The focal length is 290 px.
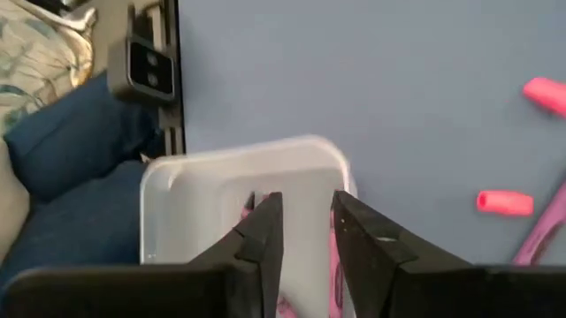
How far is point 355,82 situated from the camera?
0.658ft

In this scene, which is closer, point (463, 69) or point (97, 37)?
point (463, 69)

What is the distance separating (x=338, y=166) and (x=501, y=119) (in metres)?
0.097

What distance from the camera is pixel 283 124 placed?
22.0 centimetres

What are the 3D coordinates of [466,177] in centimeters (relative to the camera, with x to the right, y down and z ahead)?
(10.7, 1.0, 16.6)

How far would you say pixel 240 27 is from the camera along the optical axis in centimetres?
25.0

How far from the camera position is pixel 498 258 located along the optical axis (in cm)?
15.5

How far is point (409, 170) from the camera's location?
0.179 metres

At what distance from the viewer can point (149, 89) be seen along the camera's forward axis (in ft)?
0.783

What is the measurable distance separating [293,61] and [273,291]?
0.186 metres

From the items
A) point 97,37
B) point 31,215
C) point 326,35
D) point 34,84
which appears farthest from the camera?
point 97,37

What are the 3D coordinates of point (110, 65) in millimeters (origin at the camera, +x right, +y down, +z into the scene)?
(-140, -77, 233)

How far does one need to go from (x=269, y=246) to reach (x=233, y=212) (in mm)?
161

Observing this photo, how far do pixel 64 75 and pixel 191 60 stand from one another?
9.878 ft

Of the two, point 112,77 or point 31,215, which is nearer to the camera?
point 112,77

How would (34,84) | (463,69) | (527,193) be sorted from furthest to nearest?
(34,84) → (463,69) → (527,193)

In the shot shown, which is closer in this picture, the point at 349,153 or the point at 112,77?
the point at 349,153

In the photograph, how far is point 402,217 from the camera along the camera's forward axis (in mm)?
177

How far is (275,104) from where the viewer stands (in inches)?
8.87

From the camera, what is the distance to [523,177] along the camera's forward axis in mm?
154

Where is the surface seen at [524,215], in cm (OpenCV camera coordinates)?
(12.9, 3.0, 15.2)

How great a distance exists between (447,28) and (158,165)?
200 mm

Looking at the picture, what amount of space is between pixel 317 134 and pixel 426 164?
73 millimetres
